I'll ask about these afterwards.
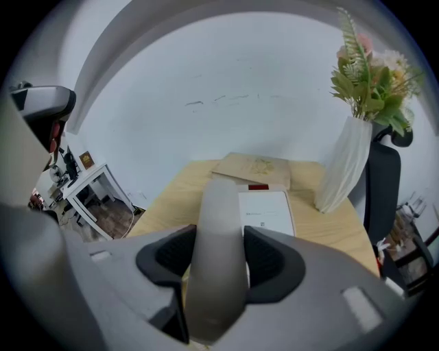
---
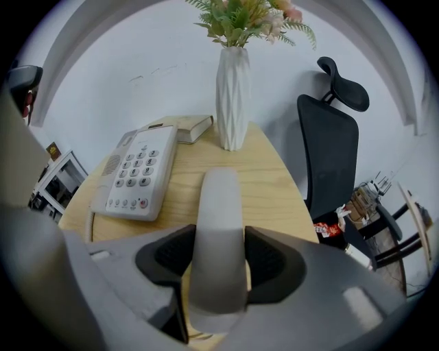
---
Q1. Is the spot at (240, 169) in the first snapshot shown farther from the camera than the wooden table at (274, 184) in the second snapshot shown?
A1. Yes

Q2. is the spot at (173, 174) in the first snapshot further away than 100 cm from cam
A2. No

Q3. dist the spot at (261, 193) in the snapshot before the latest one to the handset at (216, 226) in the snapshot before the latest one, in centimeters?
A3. 12.0 cm

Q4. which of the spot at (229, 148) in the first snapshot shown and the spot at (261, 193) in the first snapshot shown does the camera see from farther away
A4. The spot at (229, 148) in the first snapshot shown

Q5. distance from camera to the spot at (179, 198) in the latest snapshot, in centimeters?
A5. 15.9 cm

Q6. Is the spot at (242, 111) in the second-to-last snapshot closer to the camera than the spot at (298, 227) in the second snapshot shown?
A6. No

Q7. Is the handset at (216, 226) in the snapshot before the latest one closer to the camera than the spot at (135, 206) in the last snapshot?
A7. Yes

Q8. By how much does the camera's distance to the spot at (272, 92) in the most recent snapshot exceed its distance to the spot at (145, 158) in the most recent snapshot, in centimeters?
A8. 17.6 cm

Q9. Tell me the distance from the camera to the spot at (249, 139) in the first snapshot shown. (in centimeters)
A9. 38.9 cm

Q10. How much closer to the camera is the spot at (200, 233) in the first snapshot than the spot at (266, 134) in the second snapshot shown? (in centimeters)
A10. 37.7 cm

